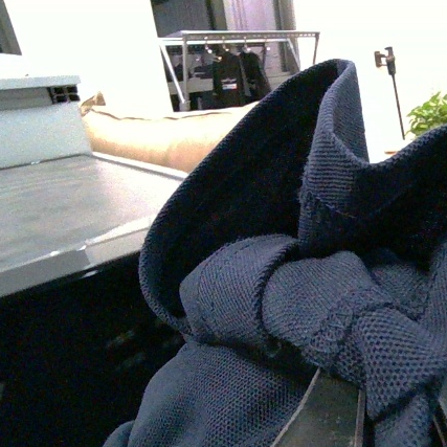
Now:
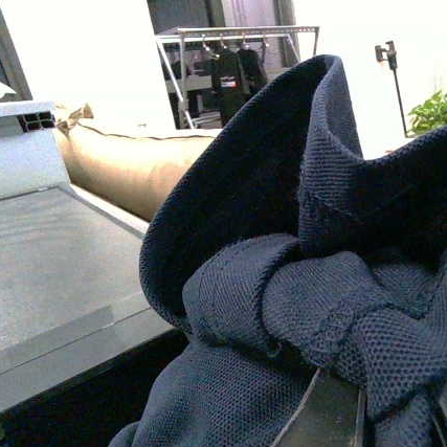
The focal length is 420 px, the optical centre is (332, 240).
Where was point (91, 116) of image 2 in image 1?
[104, 104]
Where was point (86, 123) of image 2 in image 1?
[99, 109]
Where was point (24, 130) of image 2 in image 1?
[53, 101]
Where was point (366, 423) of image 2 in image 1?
on the gripper
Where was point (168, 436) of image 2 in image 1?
on the gripper
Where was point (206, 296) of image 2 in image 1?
on the gripper
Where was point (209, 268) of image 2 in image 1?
on the gripper
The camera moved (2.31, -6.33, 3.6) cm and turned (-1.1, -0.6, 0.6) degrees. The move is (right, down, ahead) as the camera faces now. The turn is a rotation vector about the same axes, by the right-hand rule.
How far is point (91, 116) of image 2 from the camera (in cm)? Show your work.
In image 1: (104, 104)
Lens distortion: small
With the camera's turn undone = (104, 104) rotated by (1.1, 0.6, -0.6) degrees = (107, 98)
Parallax in y = 98 - 116 = -18 px
Pixels from centre = 98 - 240 = -142 px
Depth = (focal length * move down - pixels from centre * move ahead) / parallax = (420 * (-6.33) - (-142) * 3.6) / (-18) = (-2658.6 - (-511.2)) / (-18) = -2147.4 / (-18) = 119.3 cm
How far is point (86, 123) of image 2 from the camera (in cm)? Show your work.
In image 1: (99, 109)
Lens distortion: small
With the camera's turn undone = (99, 109) rotated by (1.1, 0.6, -0.6) degrees = (102, 103)
Parallax in y = 103 - 123 = -20 px
Pixels from centre = 103 - 240 = -137 px
Depth = (focal length * move down - pixels from centre * move ahead) / parallax = (420 * (-6.33) - (-137) * 3.6) / (-20) = (-2658.6 - (-493.2)) / (-20) = -2165.4 / (-20) = 108.3 cm
